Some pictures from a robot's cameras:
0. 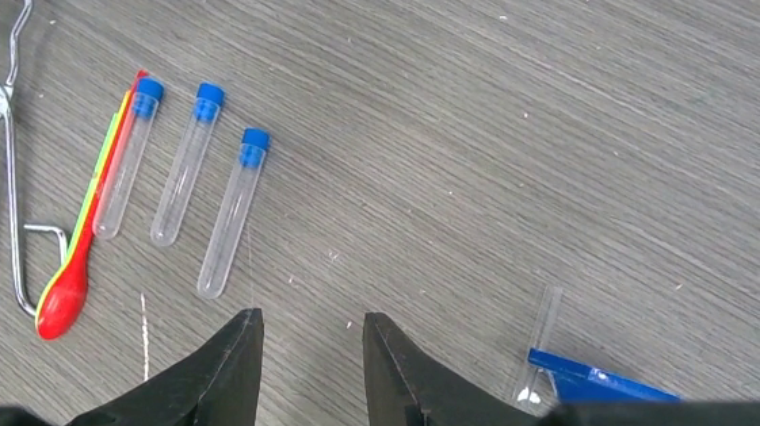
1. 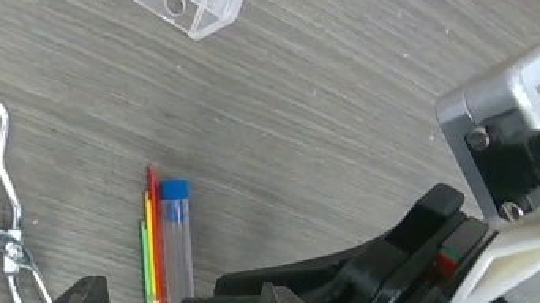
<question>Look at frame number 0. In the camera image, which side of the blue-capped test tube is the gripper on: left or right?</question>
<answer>right</answer>
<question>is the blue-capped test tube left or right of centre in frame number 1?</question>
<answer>left</answer>
